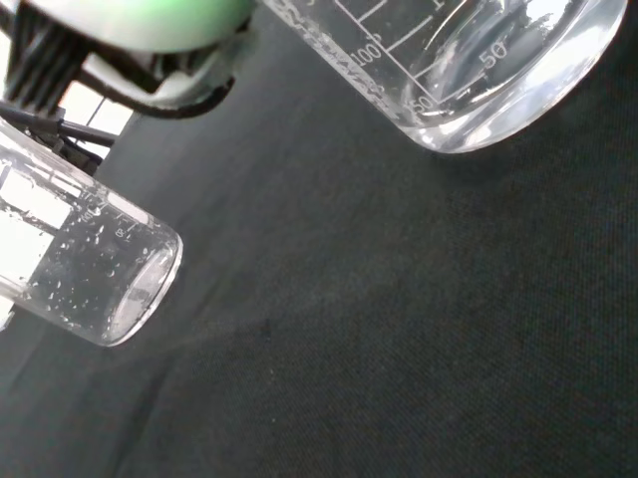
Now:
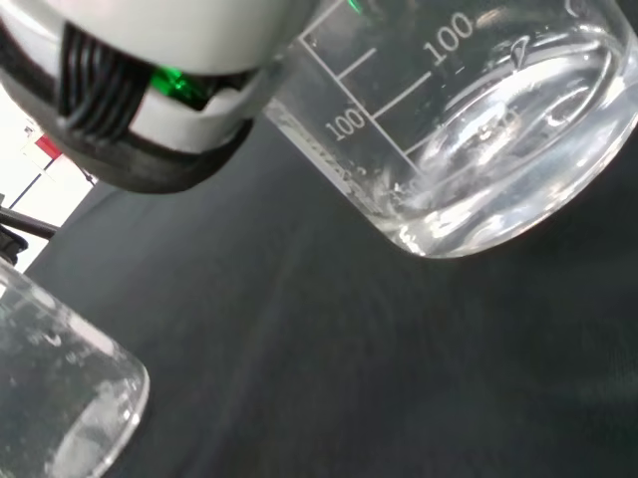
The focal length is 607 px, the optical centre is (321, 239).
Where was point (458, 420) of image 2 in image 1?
[389, 235]
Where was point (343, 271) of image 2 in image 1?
[327, 134]
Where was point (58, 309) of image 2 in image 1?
[96, 188]
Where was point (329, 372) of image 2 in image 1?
[308, 217]
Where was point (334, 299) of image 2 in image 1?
[318, 159]
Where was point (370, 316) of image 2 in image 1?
[342, 168]
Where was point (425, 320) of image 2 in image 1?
[380, 163]
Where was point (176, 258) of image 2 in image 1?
[206, 146]
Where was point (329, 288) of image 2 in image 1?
[316, 151]
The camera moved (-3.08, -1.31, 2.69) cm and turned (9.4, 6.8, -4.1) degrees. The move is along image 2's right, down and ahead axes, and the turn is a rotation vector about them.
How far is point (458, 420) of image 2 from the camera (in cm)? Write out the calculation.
Match in image 1: (389, 235)
Lens distortion: small
Corrected for the turn = (389, 235) rotated by (-9.4, -6.8, 4.1) degrees = (314, 337)
Shift in x = 314 - 458 = -144 px
Pixels from centre = 314 - 321 = -7 px
Depth = (focal length × move right - pixels from centre × move ahead) / shift = (607 × (-3.08) - (-7) × 2.69) / (-144) = (-1869.56 - (-18.83)) / (-144) = -1850.73 / (-144) = 12.9 cm
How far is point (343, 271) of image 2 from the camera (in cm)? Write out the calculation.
Match in image 1: (327, 134)
Lens distortion: small
Corrected for the turn = (327, 134) rotated by (-9.4, -6.8, 4.1) degrees = (259, 232)
Shift in x = 259 - 343 = -84 px
Pixels from centre = 259 - 321 = -62 px
Depth = (focal length × move right - pixels from centre × move ahead) / shift = (607 × (-3.08) - (-62) × 2.69) / (-84) = (-1869.56 - (-166.78)) / (-84) = -1702.78 / (-84) = 20.3 cm
